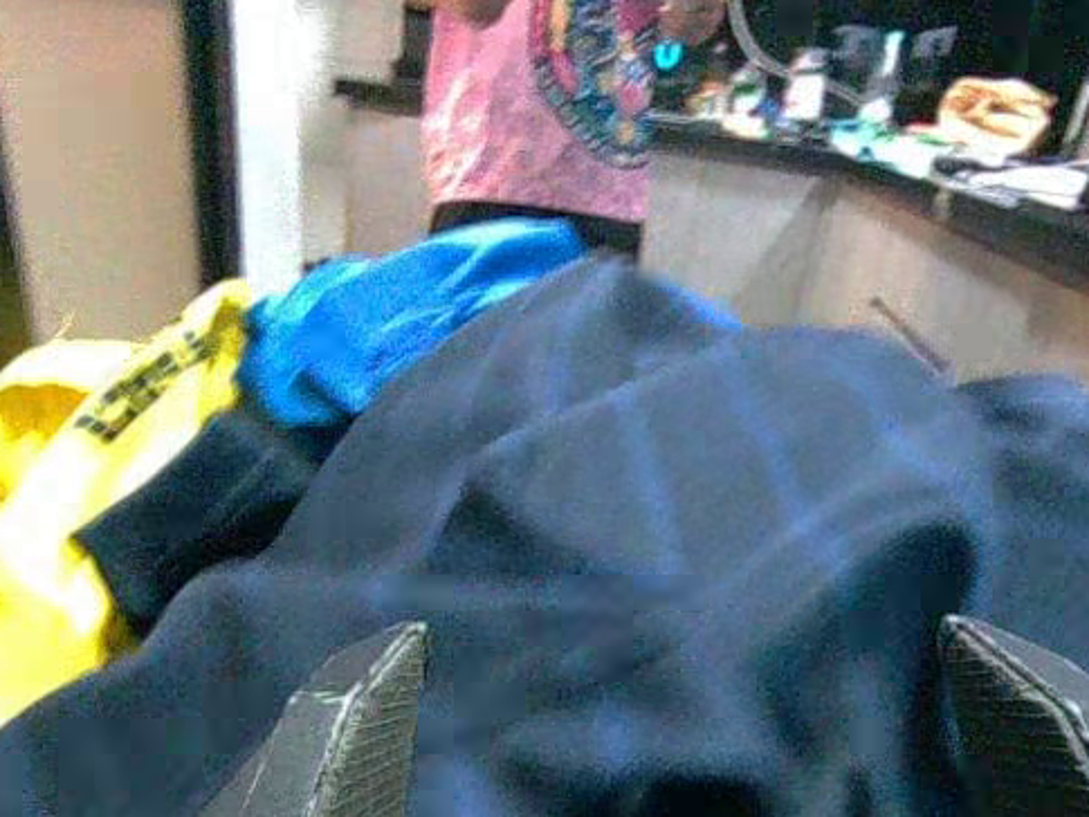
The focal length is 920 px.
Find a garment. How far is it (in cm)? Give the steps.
Pixel: (533, 117)
Opposite edges: (424, 98), (646, 111)
Apparent size = √((646 − 424)² + (111 − 98)²) = 222 px
Actual size ≈ 33.1 cm
Depth = focal length × actual size / apparent size = 920 × 33.1 / 222 = 137.2 cm
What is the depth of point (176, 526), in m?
0.261
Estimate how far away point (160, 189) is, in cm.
94.5
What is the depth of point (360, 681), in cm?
9.0
